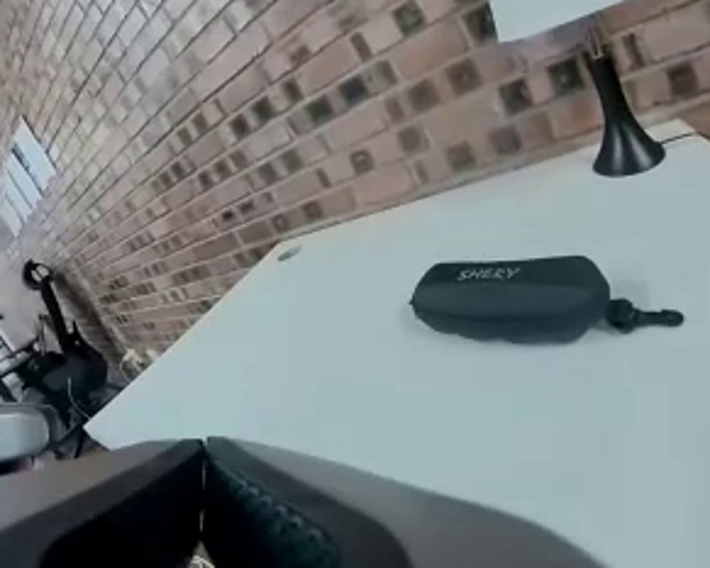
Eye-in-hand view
Question: How far from the camera would you say pixel (98, 349) is?
Answer: Around 209.0 centimeters.

Question: Please tell me the depth of pixel (45, 396) as seen from the camera.
Answer: Roughly 153.3 centimeters.

Question: Compare the depth of pixel (98, 313) and pixel (367, 415). Which is farther?
Answer: Pixel (98, 313) is farther.

Question: Please give distance of pixel (98, 349) from pixel (45, 396).
Answer: They're about 59.2 centimeters apart.

Question: Which is nearer to the camera, would you say: pixel (40, 8) or pixel (137, 396)?
Answer: Should be pixel (137, 396).

Question: What depth does the camera see pixel (323, 201) at?
Answer: Around 80.2 centimeters.

Question: I'm wondering how far pixel (98, 313) is from pixel (40, 8).
Answer: About 160.6 centimeters, straight-line.

Question: Using depth, how far is pixel (323, 201) from pixel (367, 415)?
Answer: Best guess: 57.2 centimeters.

